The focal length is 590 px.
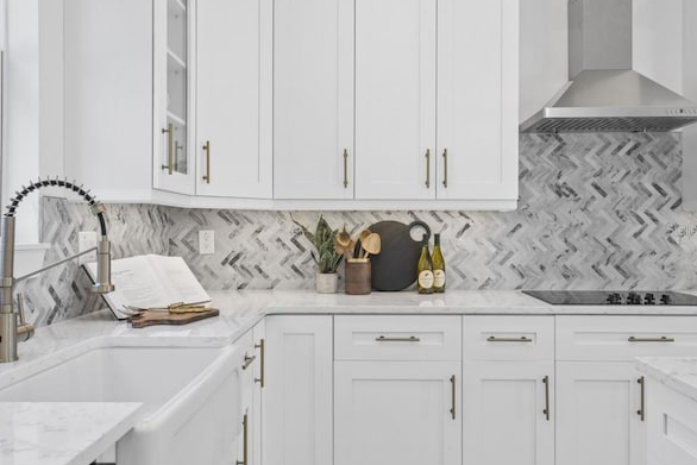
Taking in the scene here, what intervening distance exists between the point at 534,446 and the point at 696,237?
145cm

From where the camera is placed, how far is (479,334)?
2421mm

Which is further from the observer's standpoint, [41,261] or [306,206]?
[306,206]

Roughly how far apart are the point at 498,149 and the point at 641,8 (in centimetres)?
110

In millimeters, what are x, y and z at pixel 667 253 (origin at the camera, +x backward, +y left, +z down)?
(-3001, -1631, 109)

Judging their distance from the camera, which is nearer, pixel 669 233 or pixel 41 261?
pixel 41 261

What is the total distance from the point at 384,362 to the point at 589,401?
0.85 metres

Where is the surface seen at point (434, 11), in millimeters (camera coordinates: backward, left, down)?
(-2704, -397, -1018)

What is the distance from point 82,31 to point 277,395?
5.14 feet

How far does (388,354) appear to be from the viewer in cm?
244

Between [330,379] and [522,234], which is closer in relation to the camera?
[330,379]

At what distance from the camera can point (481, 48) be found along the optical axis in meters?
2.70

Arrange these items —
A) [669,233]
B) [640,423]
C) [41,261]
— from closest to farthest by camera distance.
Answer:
[41,261] → [640,423] → [669,233]

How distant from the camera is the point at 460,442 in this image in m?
2.42

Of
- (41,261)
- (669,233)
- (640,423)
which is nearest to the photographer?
(41,261)

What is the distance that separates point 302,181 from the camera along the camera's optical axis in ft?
9.02

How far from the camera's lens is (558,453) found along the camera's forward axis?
7.90 ft

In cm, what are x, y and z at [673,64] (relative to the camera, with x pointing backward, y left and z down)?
(-294, -163, -84)

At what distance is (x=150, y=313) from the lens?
2012 millimetres

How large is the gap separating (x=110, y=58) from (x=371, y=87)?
1151 mm

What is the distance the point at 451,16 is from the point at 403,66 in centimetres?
32

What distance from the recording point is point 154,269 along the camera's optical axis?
229cm

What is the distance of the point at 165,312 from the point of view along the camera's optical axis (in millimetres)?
2070
